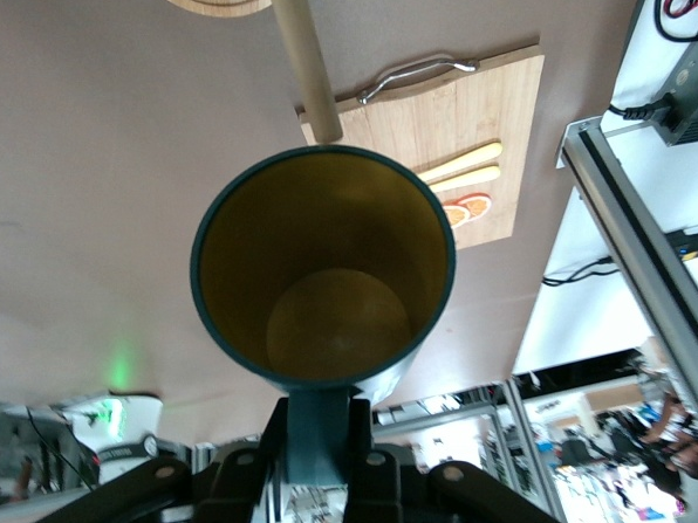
Question: Could you check if point (267,243) is closer to the camera than 45 centimetres? (yes/no)
Answer: Yes.

Question: What's the depth of point (118,146) in this frame?
Answer: 45.2 centimetres.

Question: Point (394,236) from point (105,172), distance?
Answer: 40.5 centimetres.

Question: i need the depth for point (105,172)
Answer: 47.7 centimetres.

Question: Looking at this photo, what's the depth of point (103,357)?
Answer: 87.1 centimetres.

Question: Is it the case that point (350,281) is closer to the camera than point (394,236)? (yes/no)
Answer: No.

Question: From this vantage point, how far off is point (555,126)?
Answer: 53.1 centimetres.

Question: Not the pixel distance, the real one: how far is point (267,243) from point (555,126)?
Answer: 46.4 centimetres.

